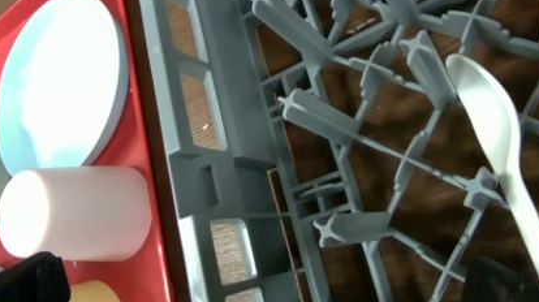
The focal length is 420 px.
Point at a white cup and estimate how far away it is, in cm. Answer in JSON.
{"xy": [73, 212], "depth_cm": 27.3}
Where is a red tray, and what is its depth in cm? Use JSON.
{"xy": [137, 277], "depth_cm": 31.7}
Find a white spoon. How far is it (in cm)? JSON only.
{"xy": [483, 96], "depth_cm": 17.9}
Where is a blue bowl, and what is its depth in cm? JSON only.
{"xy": [64, 81], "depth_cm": 40.7}
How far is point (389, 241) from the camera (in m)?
0.23
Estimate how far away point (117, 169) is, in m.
0.32
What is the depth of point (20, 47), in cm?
43.3
